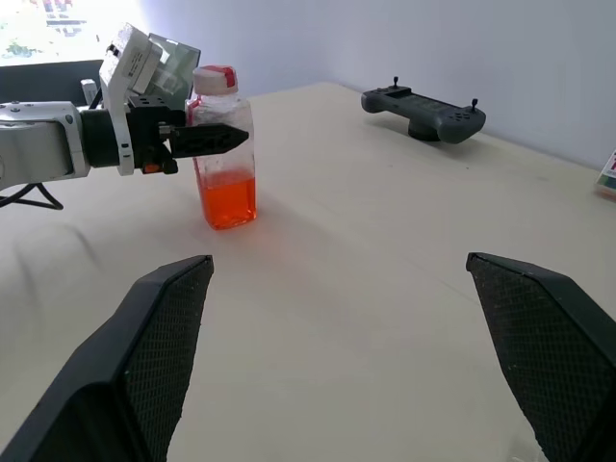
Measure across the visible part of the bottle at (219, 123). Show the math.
Actual size: about 16.2 cm
Endpoints: (210, 65), (237, 226)
Size in the image = sqrt((237 - 210)^2 + (226 - 65)^2) = 163 px
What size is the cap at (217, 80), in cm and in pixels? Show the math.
Actual size: about 3.8 cm
Endpoints: (193, 80), (236, 80)
Size in the image = 236 - 193 = 43 px
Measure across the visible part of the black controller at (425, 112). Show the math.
Actual size: about 21.0 cm
Endpoints: (362, 95), (481, 128)
Size in the image = sqrt((481 - 362)^2 + (128 - 95)^2) = 123 px
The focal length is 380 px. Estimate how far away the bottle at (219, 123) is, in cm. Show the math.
Distance from the camera = focal length * actual size / size in the image = 380 * 16.2 / 163 = 37.8 cm
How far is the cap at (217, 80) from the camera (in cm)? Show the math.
Distance from the camera = focal length * actual size / size in the image = 380 * 3.8 / 43 = 33.6 cm
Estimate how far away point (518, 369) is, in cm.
8.0
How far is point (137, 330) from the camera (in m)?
0.06
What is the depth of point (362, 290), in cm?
34.5
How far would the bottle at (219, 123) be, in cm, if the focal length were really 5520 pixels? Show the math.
Distance from the camera = focal length * actual size / size in the image = 5520 * 16.2 / 163 = 548.6 cm
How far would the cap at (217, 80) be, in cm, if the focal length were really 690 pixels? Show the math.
Distance from the camera = focal length * actual size / size in the image = 690 * 3.8 / 43 = 61.0 cm
